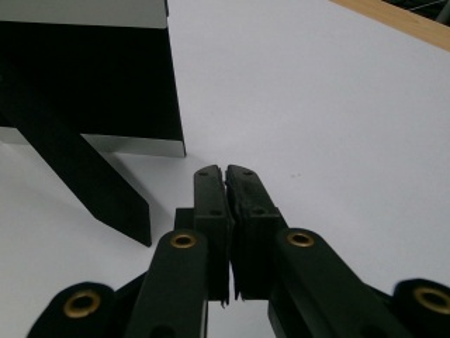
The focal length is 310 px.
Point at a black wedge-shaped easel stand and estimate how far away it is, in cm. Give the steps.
Location: (117, 206)
Endpoints: (47, 161), (76, 132)
Span in pixels = sqrt((76 - 47)^2 + (161 - 132)^2) = 41 px
Actual span ≈ 2.2 cm
Depth = focal length * actual span / span in pixels = 310 * 2.2 / 41 = 16.6 cm
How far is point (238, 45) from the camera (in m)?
0.335
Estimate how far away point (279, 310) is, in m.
0.072
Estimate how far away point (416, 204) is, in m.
0.231
